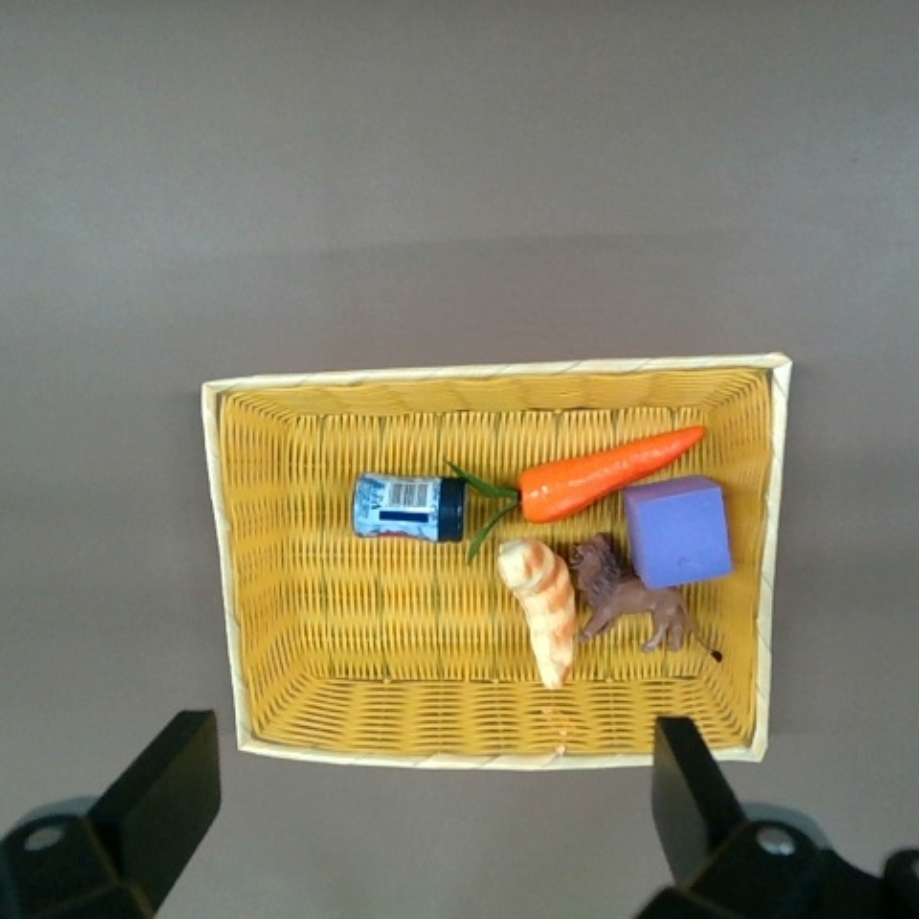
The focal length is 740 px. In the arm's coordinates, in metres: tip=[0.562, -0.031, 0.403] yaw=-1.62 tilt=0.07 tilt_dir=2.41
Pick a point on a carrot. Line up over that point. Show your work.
Carrot: pixel (554, 489)
Going straight down, the gripper lands at: (496, 453)
Offset right in the image ≈ 0.042 m
Offset up in the image ≈ -0.022 m
Image right, in the arm's axes = (cos(yaw), sin(yaw)) = (cos(-1.62), sin(-1.62)) = (-0.049, -0.999)
Image up, in the arm's axes = (-sin(yaw), cos(yaw)) = (0.999, -0.049)
Move = offset right * image right + offset up * image up = 0.042 * (-0.049, -0.999) + (-0.022) * (0.999, -0.049) = (-0.024, -0.041) m
Goal = tip + move = (0.562, -0.031) + (-0.024, -0.041) = (0.538, -0.072) m
Length of the move = sqrt((-0.024)^2 + (-0.041)^2) = 0.048 m
Already lined up (within 0.02 m)? 0.048 >= 0.02, so no
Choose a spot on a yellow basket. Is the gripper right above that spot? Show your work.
Yellow basket: pixel (380, 651)
Going straight down, the gripper lands at: (496, 453)
Offset right in the image ≈ -0.094 m
Offset up in the image ≈ -0.161 m
Image right, in the arm's axes = (cos(yaw), sin(yaw)) = (cos(-1.62), sin(-1.62)) = (-0.049, -0.999)
Image up, in the arm's axes = (-sin(yaw), cos(yaw)) = (0.999, -0.049)
Move = offset right * image right + offset up * image up = -0.094 * (-0.049, -0.999) + (-0.161) * (0.999, -0.049) = (-0.156, 0.102) m
Goal = tip + move = (0.562, -0.031) + (-0.156, 0.102) = (0.406, 0.071) m
Length of the move = sqrt((-0.156)^2 + 0.102^2) = 0.186 m
Lined up (within 0.02 m)? 0.186 >= 0.02, so no
